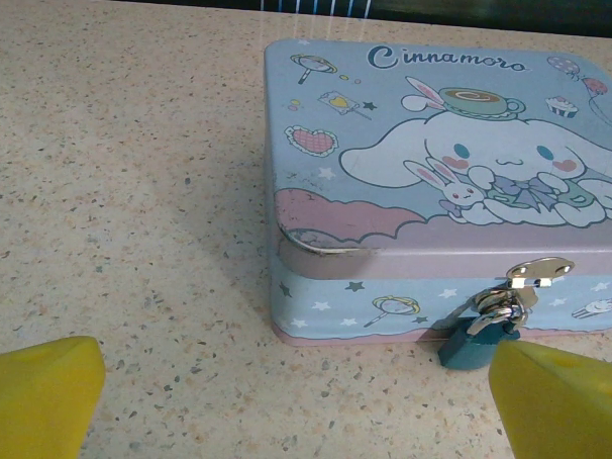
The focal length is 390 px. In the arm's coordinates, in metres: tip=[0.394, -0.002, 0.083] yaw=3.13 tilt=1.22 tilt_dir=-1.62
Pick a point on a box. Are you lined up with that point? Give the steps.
Box: at (422, 176)
Spot straight below the gripper: (275, 439)
Offset right in the image ≈ 0.043 m
Offset up in the image ≈ 0.066 m
Image right, in the arm's axes = (cos(yaw), sin(yaw)) = (cos(3.13), sin(3.13)) = (-1.000, 0.012)
Image up, in the arm's axes = (-sin(yaw), cos(yaw)) = (-0.012, -1.000)
Move = offset right × image right + offset up × image up = 0.043 × (-1.000, 0.012) + 0.066 × (-0.012, -1.000) = (-0.044, -0.065) m
Goal = tip + move = (0.394, -0.002) + (-0.044, -0.065) = (0.350, -0.067) m
Distance to move = √((-0.044)² + (-0.065)²) = 0.078 m
Lined up (within 0.02 m)? 0.078 ≥ 0.02, so no
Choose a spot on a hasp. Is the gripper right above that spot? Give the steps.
Hasp: at (538, 271)
Spot straight below the gripper: (275, 439)
Offset right in the image ≈ 0.082 m
Offset up in the image ≈ 0.037 m
Image right, in the arm's axes = (cos(yaw), sin(yaw)) = (cos(3.13), sin(3.13)) = (-1.000, 0.012)
Image up, in the arm's axes = (-sin(yaw), cos(yaw)) = (-0.012, -1.000)
Move = offset right × image right + offset up × image up = 0.082 × (-1.000, 0.012) + 0.037 × (-0.012, -1.000) = (-0.082, -0.036) m
Goal = tip + move = (0.394, -0.002) + (-0.082, -0.036) = (0.312, -0.038) m
Distance to move = √((-0.082)² + (-0.036)²) = 0.090 m
Lined up (within 0.02 m)? 0.090 ≥ 0.02, so no
